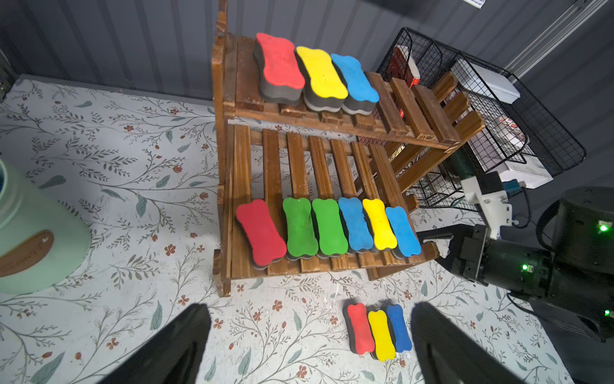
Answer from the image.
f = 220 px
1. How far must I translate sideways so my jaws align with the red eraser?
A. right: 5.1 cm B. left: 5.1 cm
B. left: 5.1 cm
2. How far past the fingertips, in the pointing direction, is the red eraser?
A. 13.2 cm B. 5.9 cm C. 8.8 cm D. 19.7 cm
A. 13.2 cm
